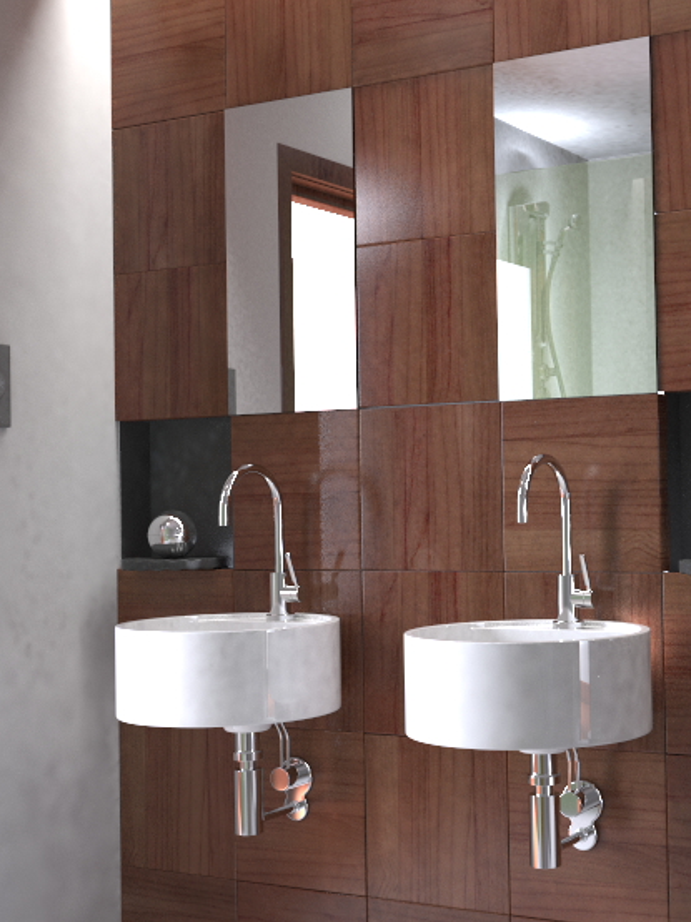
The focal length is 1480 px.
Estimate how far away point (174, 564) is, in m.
3.102
